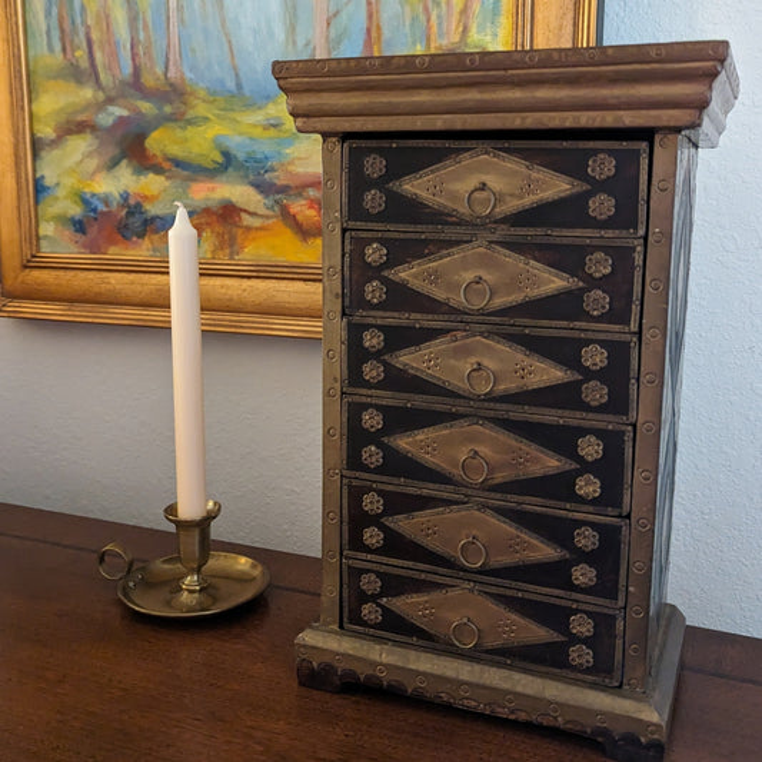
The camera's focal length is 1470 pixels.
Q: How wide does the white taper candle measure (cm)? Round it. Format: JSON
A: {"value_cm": 2}
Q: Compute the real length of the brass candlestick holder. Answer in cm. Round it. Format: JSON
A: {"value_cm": 12}
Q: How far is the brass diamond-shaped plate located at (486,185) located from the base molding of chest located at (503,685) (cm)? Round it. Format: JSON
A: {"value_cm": 31}
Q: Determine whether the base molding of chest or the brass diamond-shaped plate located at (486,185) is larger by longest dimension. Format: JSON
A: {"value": "base molding of chest"}
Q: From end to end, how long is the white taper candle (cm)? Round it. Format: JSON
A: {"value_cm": 22}
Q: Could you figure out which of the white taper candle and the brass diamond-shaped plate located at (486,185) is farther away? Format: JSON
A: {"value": "white taper candle"}
